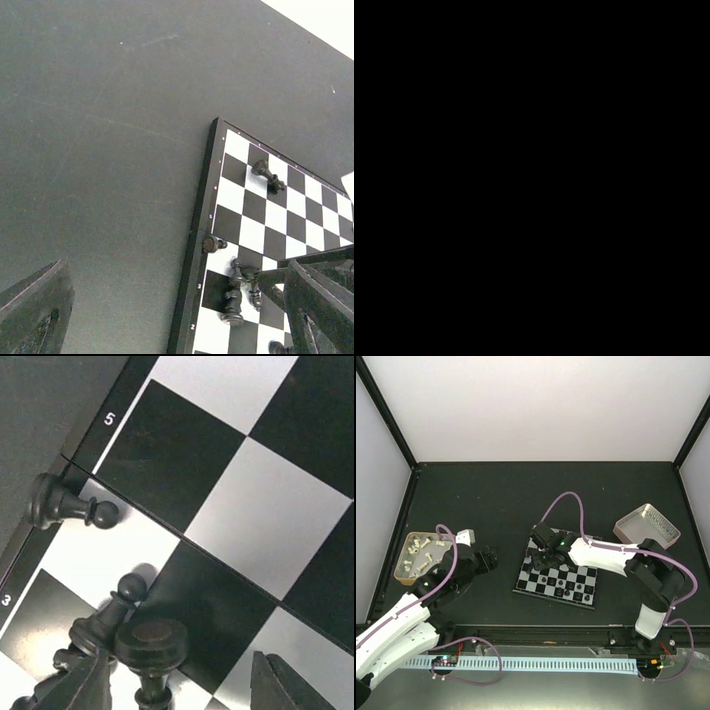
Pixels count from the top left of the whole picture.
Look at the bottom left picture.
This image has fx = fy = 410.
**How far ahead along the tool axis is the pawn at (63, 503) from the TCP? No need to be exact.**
4 cm

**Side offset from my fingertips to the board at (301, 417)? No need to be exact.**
3 cm right

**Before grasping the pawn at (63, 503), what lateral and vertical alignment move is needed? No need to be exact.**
3 cm left, then 3 cm up

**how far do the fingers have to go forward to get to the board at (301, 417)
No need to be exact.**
4 cm

